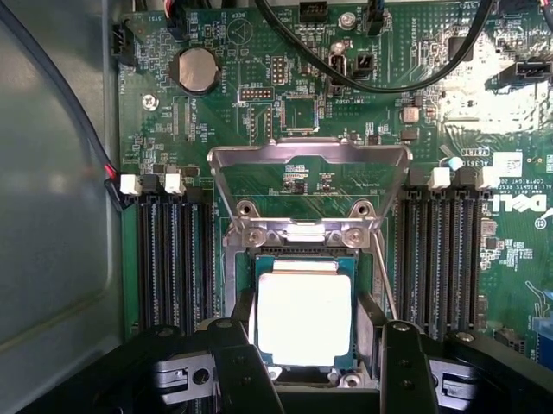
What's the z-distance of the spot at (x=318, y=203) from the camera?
about 165 mm
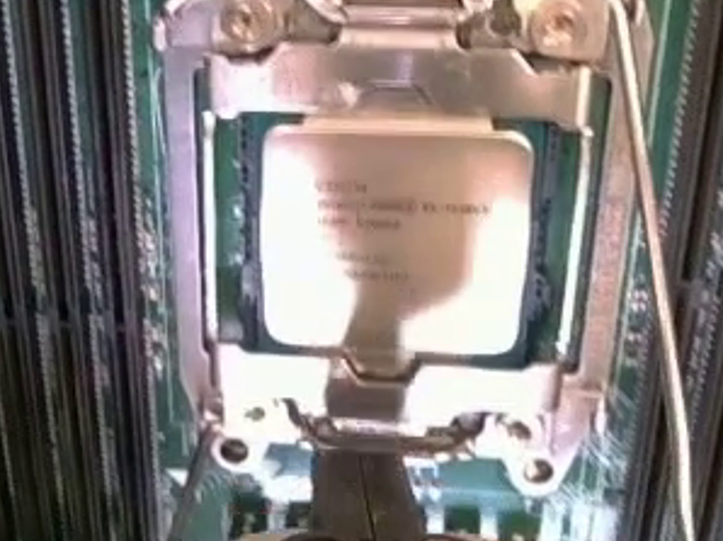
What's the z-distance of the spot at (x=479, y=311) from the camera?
about 162 mm
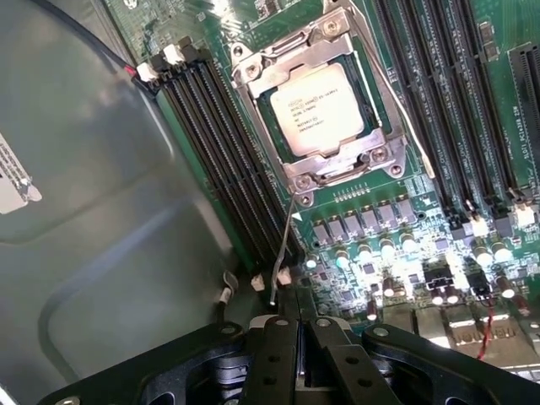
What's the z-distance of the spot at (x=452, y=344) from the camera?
about 197 mm
